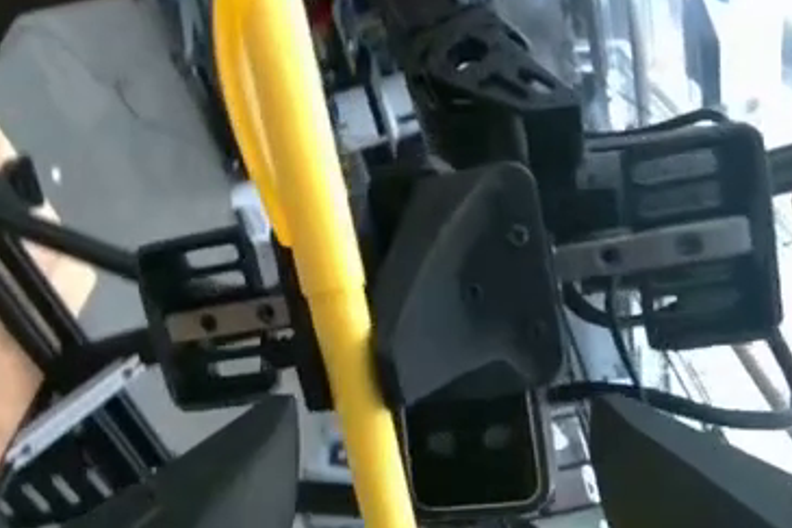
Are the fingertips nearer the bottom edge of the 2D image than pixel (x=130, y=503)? no
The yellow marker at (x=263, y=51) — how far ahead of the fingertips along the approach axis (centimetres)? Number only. 2.7
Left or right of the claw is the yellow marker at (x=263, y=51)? left
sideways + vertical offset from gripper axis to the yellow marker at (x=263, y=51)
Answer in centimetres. 3.1 left, then 5.6 up
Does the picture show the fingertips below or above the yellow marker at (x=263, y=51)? below
